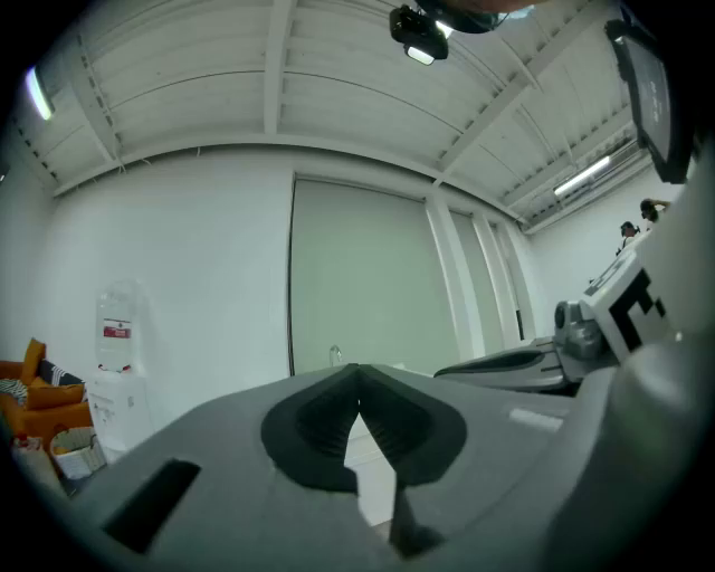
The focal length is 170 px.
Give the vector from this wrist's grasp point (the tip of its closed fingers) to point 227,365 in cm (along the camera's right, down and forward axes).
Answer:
(-73.5, 39.7, 63.6)

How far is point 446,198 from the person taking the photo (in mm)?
1937

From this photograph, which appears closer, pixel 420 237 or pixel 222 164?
pixel 222 164

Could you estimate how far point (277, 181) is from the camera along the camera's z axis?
1.15 m

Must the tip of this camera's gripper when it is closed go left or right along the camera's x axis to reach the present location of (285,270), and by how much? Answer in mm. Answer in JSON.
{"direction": "left", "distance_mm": 468}

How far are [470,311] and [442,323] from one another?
0.32 metres

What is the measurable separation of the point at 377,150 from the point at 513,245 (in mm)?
2657

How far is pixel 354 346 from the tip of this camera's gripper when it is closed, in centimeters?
114.5

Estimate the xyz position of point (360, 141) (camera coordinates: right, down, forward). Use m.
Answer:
(0.021, -1.410, 1.356)

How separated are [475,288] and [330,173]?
2.10m

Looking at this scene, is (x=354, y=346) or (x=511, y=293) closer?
(x=354, y=346)

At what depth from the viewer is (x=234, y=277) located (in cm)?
88.4

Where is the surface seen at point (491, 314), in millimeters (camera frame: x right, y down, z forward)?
(1709, 379, 1828)

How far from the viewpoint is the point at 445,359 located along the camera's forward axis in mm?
1419

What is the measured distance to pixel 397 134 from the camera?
132.2cm

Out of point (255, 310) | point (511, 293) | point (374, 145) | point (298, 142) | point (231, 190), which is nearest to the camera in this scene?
point (255, 310)

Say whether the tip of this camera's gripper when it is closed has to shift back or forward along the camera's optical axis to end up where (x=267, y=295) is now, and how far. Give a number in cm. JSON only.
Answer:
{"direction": "forward", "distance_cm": 82.0}

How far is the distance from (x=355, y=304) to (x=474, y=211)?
2.41 meters

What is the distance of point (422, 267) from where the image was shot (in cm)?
161.2

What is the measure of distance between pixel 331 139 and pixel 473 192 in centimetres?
198.2

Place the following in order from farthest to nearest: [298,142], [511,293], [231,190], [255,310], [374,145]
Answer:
[511,293], [374,145], [298,142], [231,190], [255,310]

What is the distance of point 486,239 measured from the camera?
2075 mm

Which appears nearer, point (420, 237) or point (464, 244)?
point (420, 237)

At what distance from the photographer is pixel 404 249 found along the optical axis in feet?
5.24

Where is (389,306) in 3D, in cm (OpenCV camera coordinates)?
(25.7, 17.8, 136.9)

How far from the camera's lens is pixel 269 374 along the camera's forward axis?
815mm

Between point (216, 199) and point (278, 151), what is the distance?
2.439 ft
